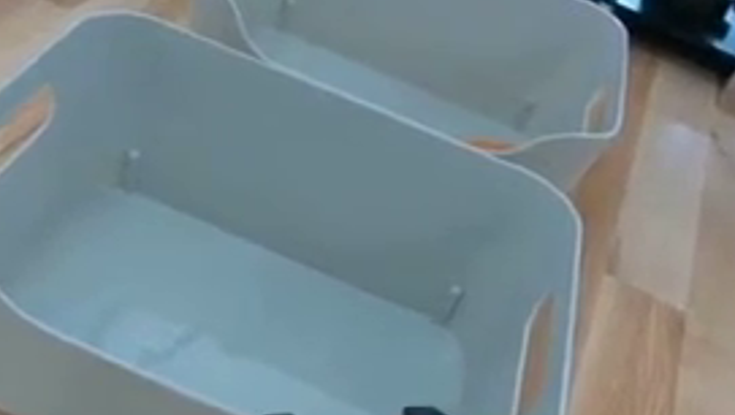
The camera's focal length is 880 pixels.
The z-distance from the camera to the spot at <23, 381> is 0.261 m.
The camera sees the spot at <722, 63> at a depth of 0.666 m.
From where the picture was taken, the spot at <313, 112> is about 0.341 m away.
